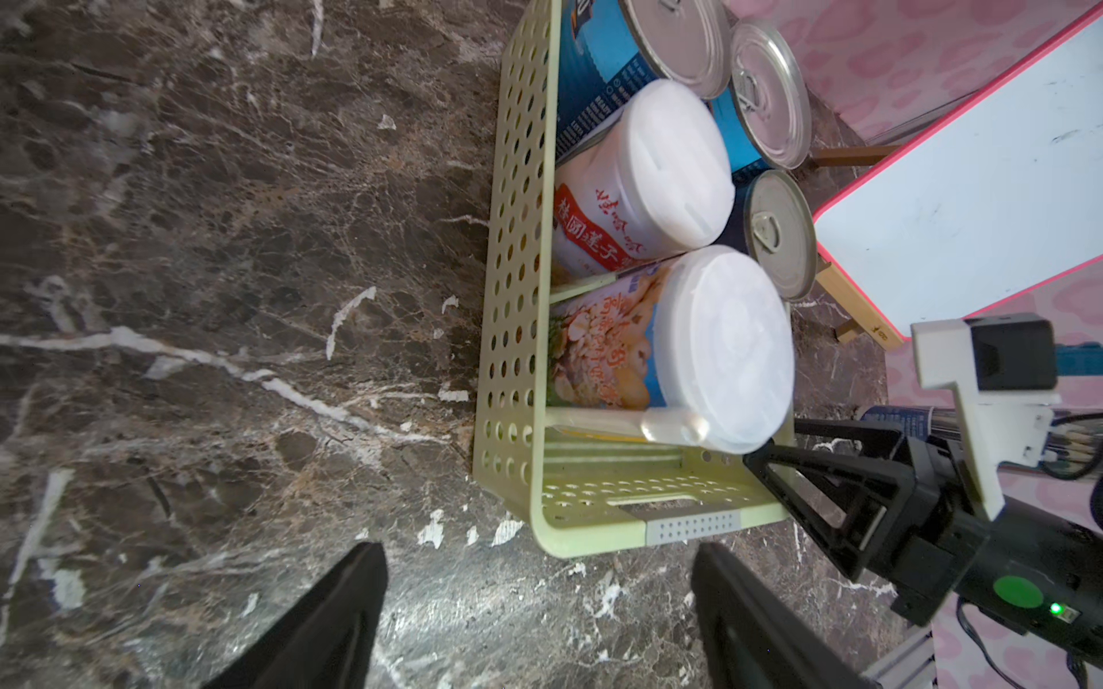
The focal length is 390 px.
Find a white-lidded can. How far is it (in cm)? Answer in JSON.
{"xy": [675, 338], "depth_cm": 11.6}
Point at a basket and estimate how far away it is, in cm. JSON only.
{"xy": [519, 467], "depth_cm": 15.8}
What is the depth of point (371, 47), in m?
0.220
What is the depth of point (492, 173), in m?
0.254
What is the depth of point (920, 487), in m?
0.192
